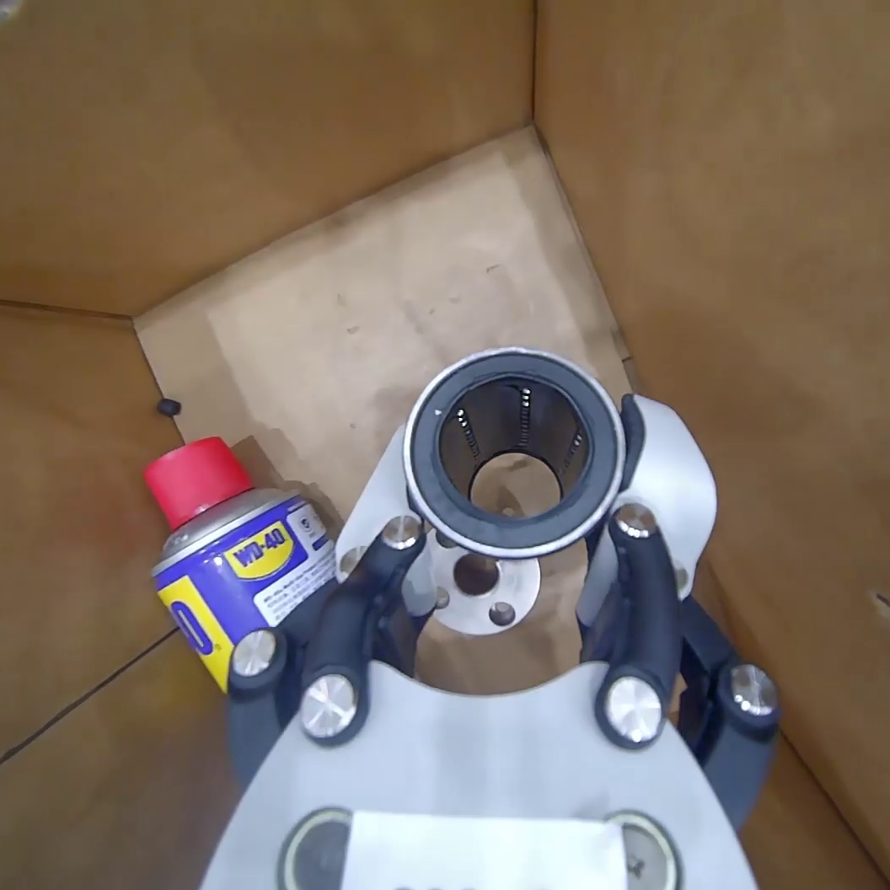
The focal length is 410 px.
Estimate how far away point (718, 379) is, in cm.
10.6
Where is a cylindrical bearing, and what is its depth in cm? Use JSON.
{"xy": [515, 399], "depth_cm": 10.6}
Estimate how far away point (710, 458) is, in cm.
13.3
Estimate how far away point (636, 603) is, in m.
0.07
